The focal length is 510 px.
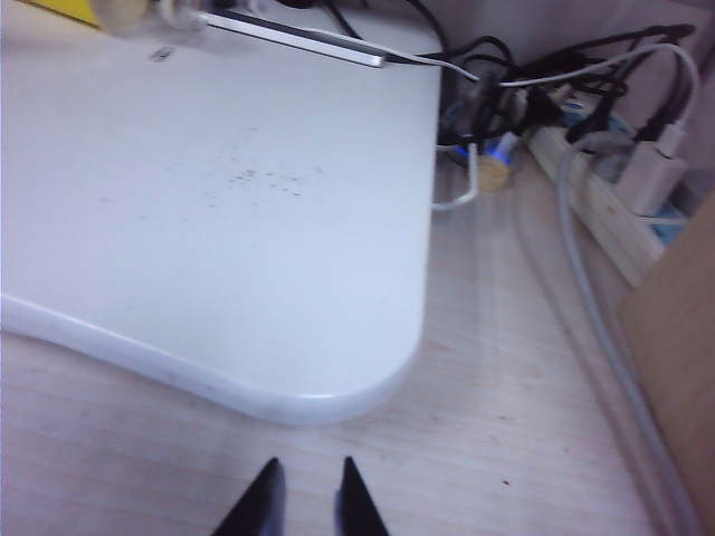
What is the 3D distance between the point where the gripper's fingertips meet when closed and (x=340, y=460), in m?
0.132

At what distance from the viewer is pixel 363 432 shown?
231 mm

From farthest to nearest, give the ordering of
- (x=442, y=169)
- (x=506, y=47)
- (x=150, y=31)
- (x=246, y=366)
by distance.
(x=506, y=47)
(x=442, y=169)
(x=150, y=31)
(x=246, y=366)

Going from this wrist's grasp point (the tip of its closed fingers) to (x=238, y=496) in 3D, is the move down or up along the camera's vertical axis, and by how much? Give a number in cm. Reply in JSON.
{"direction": "down", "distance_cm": 5.3}

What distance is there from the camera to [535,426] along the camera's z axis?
25.2 centimetres

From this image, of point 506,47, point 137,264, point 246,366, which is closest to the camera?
point 246,366

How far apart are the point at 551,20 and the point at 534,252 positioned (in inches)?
11.74

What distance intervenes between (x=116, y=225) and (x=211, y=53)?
8.17 inches

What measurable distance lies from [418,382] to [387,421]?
30 mm

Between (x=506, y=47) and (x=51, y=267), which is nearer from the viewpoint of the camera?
(x=51, y=267)

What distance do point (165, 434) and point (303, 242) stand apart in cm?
10.0

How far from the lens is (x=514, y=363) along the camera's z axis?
0.281m

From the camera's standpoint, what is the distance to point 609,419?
0.864 feet

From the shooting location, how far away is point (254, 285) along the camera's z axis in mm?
207

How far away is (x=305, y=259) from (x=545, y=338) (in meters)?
0.160

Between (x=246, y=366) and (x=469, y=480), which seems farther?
(x=469, y=480)

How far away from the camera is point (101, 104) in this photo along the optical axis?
28.8 centimetres

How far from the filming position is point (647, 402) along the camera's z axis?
0.275 meters

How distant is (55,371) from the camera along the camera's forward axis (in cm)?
22.4

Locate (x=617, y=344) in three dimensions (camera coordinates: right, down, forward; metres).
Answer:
(0.152, 0.047, 0.306)

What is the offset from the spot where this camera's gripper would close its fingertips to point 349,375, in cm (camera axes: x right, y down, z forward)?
(0.4, 0.2, 8.7)

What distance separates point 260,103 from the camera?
1.070 ft

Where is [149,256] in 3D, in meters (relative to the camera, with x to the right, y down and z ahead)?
(-0.087, -0.004, 0.207)

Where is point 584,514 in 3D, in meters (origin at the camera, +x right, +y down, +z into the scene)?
(0.096, 0.108, 0.222)

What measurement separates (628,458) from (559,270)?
0.139 metres

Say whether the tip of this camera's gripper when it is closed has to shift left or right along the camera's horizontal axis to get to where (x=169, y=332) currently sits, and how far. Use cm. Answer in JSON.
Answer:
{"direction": "left", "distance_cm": 6.1}

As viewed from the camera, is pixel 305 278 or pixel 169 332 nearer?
pixel 169 332
